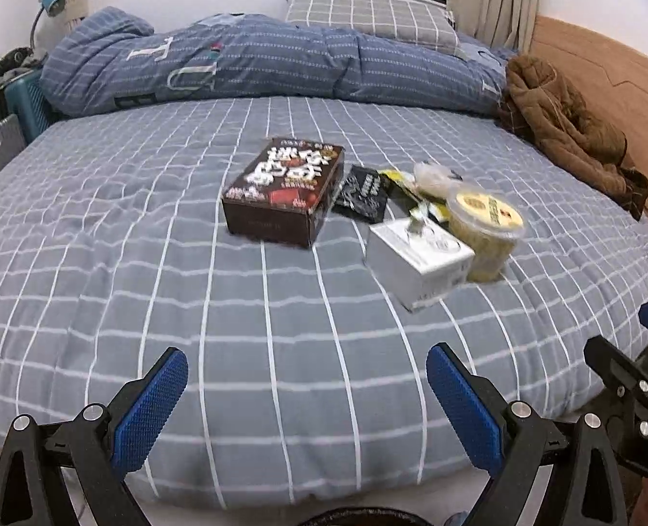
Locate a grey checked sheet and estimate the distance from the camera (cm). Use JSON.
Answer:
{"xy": [163, 290], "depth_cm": 22.3}

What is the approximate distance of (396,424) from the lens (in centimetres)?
17.2

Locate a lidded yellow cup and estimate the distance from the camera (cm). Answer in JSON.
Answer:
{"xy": [485, 235], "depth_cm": 23.3}

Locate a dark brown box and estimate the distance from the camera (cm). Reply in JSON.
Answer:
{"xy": [285, 192], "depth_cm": 27.1}

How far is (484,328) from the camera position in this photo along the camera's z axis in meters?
0.221

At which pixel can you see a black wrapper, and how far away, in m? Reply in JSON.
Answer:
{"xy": [361, 192], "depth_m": 0.360}

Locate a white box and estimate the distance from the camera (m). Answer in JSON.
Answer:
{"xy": [416, 255], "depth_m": 0.225}

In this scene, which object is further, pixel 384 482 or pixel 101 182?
pixel 101 182

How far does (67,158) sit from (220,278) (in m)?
0.560

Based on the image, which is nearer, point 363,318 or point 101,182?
point 363,318

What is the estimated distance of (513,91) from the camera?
0.726 metres

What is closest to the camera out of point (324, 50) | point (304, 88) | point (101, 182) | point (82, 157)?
point (101, 182)

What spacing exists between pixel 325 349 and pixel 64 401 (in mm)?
210

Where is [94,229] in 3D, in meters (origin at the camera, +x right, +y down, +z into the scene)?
(-0.263, -0.041, 0.267)

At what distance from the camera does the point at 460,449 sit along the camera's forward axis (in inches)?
6.83

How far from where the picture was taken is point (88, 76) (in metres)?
0.578

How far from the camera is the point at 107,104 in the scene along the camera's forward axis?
25.74 inches

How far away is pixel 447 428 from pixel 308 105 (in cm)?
74.9

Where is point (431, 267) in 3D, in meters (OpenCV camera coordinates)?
(0.081, 0.003, 0.215)

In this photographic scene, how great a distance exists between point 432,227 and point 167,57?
83.7 cm

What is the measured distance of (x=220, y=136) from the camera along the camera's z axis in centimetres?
49.5

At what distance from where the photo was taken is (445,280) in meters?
0.232

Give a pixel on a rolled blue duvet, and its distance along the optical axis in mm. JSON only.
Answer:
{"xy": [260, 67], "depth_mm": 658}
